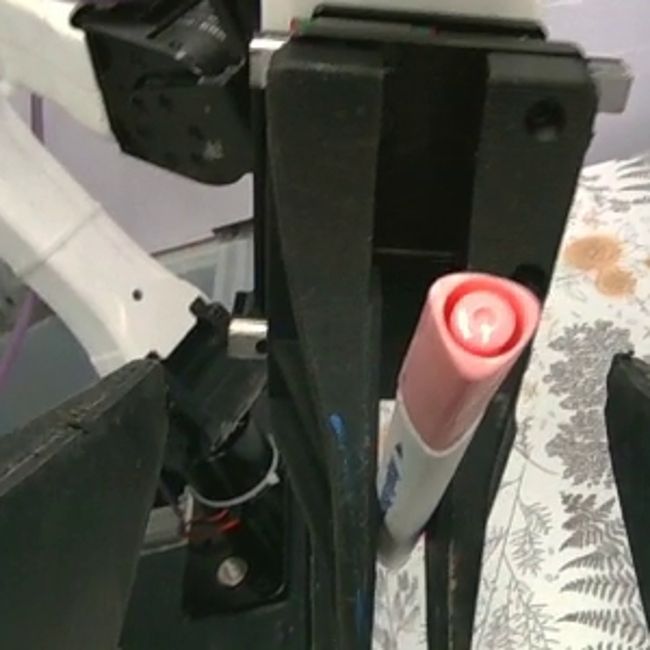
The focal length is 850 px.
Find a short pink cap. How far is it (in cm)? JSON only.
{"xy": [477, 319], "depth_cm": 9.4}
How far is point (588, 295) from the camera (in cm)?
65.3
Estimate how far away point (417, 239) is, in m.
0.189
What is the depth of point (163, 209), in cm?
82.4
